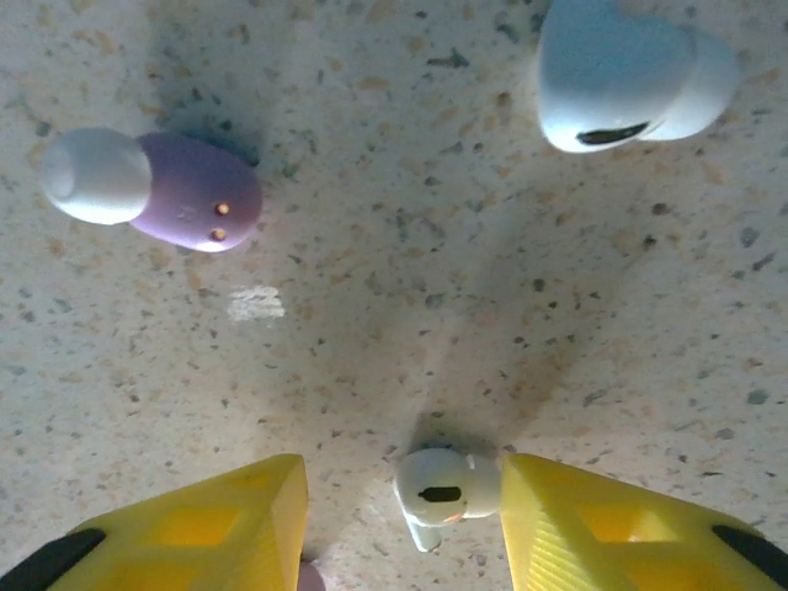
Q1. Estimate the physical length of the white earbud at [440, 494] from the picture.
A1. 0.8 in

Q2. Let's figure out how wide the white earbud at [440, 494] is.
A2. 0.6 in

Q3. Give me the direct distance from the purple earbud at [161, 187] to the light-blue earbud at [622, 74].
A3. 2.3 in

